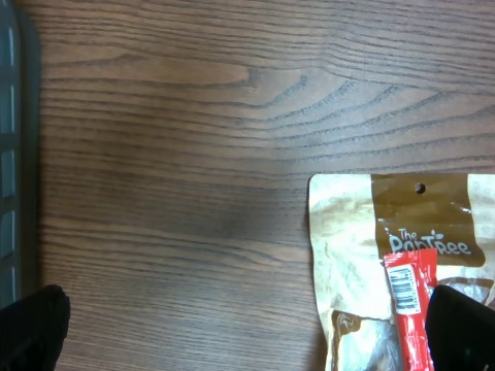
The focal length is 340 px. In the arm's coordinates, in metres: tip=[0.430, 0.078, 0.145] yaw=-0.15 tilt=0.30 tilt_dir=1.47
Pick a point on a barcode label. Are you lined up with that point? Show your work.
Barcode label: at (400, 273)
Spot straight below the gripper: (242, 199)
Gap right in the image: about 0.108 m
Gap up in the image: about -0.043 m
Image right, in the arm's axes = (cos(yaw), sin(yaw)) = (cos(-0.15), sin(-0.15)) = (0.989, -0.149)
Image up, in the arm's axes = (-sin(yaw), cos(yaw)) = (0.149, 0.989)
Move = gap right * image right + gap up * image up = 0.108 * (0.989, -0.149) + (-0.043) * (0.149, 0.989) = (0.100, -0.059) m
Goal = tip + move = (0.430, 0.078) + (0.100, -0.059) = (0.530, 0.019) m
Length of the move = sqrt(0.100^2 + (-0.059)^2) = 0.116 m
Lined up (within 0.02 m)? 0.116 >= 0.02, so no
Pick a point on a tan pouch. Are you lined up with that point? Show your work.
Tan pouch: at (453, 212)
Spot straight below the gripper: (242, 199)
Gap right in the image: about 0.149 m
Gap up in the image: about -0.005 m
Image right, in the arm's axes = (cos(yaw), sin(yaw)) = (cos(-0.15), sin(-0.15)) = (0.989, -0.149)
Image up, in the arm's axes = (-sin(yaw), cos(yaw)) = (0.149, 0.989)
Move = gap right * image right + gap up * image up = 0.149 * (0.989, -0.149) + (-0.005) * (0.149, 0.989) = (0.147, -0.027) m
Goal = tip + move = (0.430, 0.078) + (0.147, -0.027) = (0.577, 0.051) m
Length of the move = sqrt(0.147^2 + (-0.027)^2) = 0.149 m
Lined up (within 0.02 m)? 0.149 >= 0.02, so no
